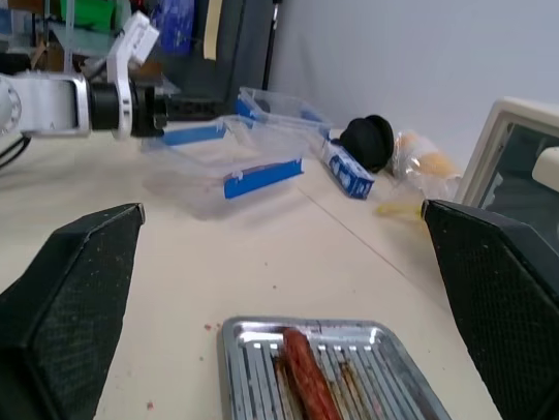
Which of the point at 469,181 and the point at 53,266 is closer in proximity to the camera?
the point at 53,266

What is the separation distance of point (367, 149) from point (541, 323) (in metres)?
0.64

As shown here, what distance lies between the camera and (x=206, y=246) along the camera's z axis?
39.5 cm

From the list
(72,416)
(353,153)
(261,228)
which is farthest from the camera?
(353,153)

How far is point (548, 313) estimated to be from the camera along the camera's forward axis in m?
0.06

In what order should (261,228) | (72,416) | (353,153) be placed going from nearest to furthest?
(72,416), (261,228), (353,153)

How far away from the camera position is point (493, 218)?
0.08 meters

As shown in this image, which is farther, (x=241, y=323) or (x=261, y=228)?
(x=261, y=228)

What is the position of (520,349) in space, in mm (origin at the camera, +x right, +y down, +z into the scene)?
(40, 23, 69)

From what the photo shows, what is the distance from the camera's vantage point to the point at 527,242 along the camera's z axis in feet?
0.24

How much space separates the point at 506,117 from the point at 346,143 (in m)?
0.35

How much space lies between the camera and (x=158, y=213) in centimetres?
43.3

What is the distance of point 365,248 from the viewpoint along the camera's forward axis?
461 mm

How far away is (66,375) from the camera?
6.3cm

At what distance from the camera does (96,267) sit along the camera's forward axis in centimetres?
7.4

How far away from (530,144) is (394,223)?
0.677ft

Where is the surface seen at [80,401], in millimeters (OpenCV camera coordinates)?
(-33, 32, 67)

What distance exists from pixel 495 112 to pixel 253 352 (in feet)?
0.98

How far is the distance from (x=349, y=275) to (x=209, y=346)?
0.563 ft

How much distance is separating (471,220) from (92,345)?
2.99 inches

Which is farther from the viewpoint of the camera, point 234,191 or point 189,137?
point 189,137

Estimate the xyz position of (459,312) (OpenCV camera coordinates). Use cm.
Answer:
(3.7, 2.1, 8.7)

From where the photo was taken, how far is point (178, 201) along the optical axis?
1.547 feet
